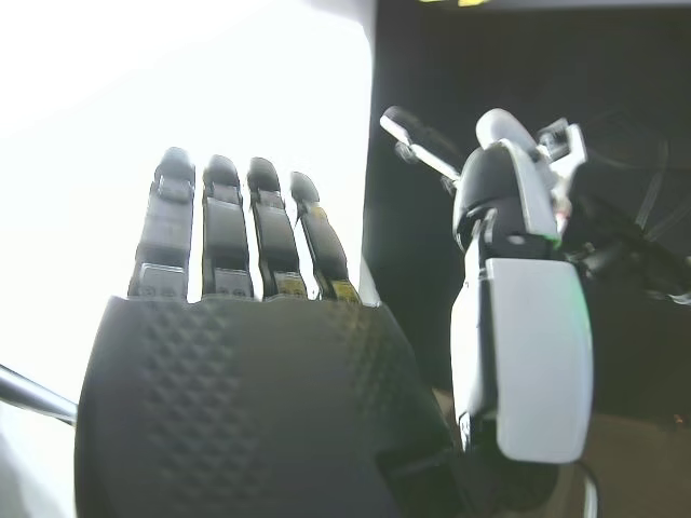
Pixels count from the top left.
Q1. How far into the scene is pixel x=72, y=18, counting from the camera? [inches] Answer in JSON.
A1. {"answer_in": 12.0}

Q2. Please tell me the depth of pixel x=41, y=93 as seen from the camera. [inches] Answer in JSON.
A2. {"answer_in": 12.0}

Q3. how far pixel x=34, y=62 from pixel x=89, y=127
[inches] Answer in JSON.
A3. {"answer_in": 2.7}

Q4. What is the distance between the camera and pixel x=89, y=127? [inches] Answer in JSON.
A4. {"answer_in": 13.1}

